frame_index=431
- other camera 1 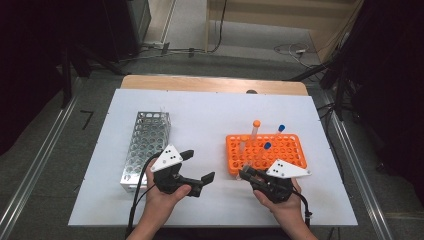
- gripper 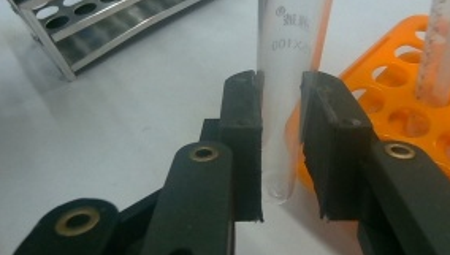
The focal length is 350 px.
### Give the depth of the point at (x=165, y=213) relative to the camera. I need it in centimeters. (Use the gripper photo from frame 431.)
5.8 centimetres

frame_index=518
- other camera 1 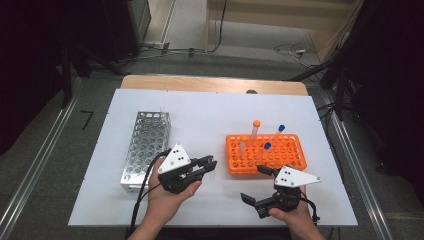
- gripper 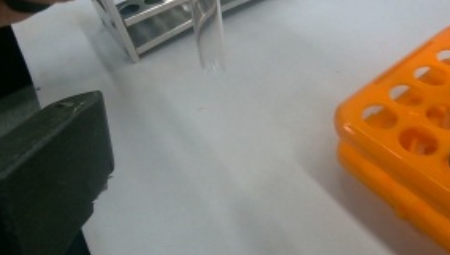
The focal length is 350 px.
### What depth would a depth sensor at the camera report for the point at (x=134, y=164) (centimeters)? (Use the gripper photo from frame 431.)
22.7 centimetres

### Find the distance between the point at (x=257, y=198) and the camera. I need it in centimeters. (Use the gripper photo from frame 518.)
20.9 centimetres

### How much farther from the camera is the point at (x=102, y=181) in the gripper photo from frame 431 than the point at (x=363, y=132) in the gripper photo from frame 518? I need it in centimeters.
5.7 centimetres

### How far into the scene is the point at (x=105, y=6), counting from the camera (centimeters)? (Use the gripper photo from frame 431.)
28.3 centimetres

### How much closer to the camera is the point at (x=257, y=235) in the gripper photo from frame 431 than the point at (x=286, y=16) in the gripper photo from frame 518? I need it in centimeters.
15.4 centimetres

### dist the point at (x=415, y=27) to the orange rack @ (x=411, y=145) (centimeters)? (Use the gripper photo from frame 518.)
17.9 centimetres

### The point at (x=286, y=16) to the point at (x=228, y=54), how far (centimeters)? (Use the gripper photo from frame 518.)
7.7 centimetres

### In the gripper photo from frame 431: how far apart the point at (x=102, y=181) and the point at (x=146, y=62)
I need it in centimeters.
11.4 centimetres

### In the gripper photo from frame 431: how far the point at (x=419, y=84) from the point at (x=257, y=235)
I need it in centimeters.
10.9 centimetres

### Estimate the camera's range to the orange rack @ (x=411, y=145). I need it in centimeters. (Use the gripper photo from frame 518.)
16.1 centimetres

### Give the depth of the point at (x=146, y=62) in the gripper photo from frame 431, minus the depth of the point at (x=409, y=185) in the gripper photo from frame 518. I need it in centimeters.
14.3 centimetres

